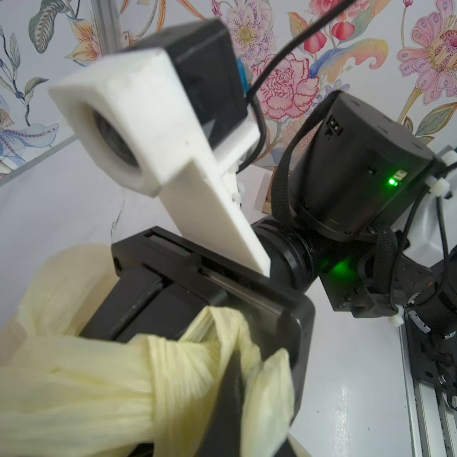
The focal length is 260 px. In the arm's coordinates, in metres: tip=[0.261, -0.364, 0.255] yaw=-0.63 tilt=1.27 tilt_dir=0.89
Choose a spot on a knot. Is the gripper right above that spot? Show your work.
Knot: at (162, 376)
Spot straight below the gripper: (209, 454)
Offset right in the image ≈ -0.028 m
Offset up in the image ≈ -0.007 m (measured in the arm's xy plane; from this camera angle, the point appears above the landing spot)
Image right, in the arm's axes = (cos(yaw), sin(yaw)) = (cos(-0.63), sin(-0.63)) = (0.808, -0.589)
Image up, in the arm's axes = (-sin(yaw), cos(yaw)) = (0.589, 0.808)
Move = offset right · image right + offset up · image up = -0.028 · (0.808, -0.589) + (-0.007) · (0.589, 0.808) = (-0.027, 0.011) m
Target = tip + move = (0.261, -0.364) + (-0.027, 0.011) = (0.234, -0.353) m
Distance to move = √((-0.027)² + 0.011²) = 0.029 m
Lined up (within 0.02 m)? 0.029 ≥ 0.02, so no
